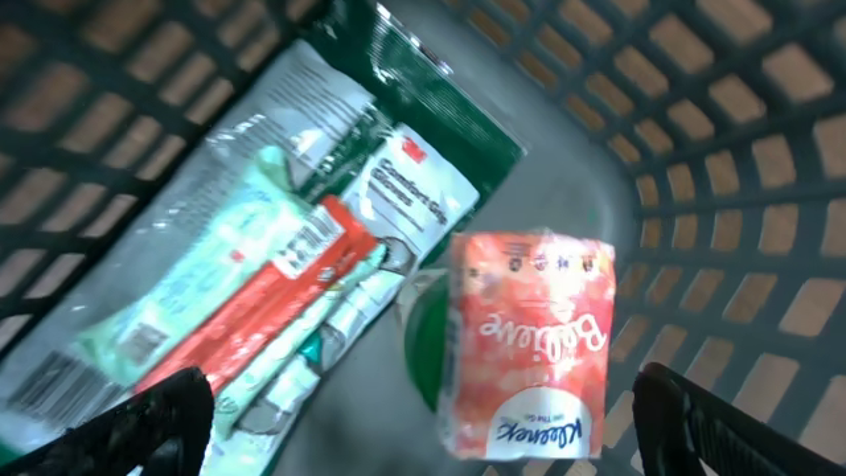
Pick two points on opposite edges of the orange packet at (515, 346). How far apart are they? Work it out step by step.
Actual size ≈ 5.5 cm
Edges: (446, 341), (606, 354)
Apparent size = √((606 - 446)² + (354 - 341)²) = 161 px
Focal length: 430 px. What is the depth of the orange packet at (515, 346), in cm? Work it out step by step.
Distance = focal length · actual size / apparent size = 430 · 5.5 / 161 = 14.7 cm
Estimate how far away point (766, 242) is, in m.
0.172
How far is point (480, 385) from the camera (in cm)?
13.8
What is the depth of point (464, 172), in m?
0.245
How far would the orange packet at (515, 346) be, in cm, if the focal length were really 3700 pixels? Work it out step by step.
Distance = focal length · actual size / apparent size = 3700 · 5.5 / 161 = 126.4 cm
